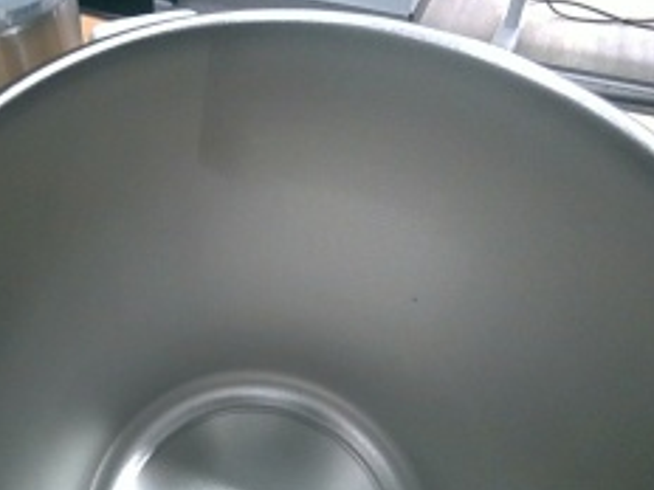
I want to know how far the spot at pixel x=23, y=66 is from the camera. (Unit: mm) 224 mm
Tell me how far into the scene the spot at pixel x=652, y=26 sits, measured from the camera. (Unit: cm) 212.1 cm
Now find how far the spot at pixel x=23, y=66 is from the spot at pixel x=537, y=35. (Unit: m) 2.078 m
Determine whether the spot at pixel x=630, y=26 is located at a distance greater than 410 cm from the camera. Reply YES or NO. NO
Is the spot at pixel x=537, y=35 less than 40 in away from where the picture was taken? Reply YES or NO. NO
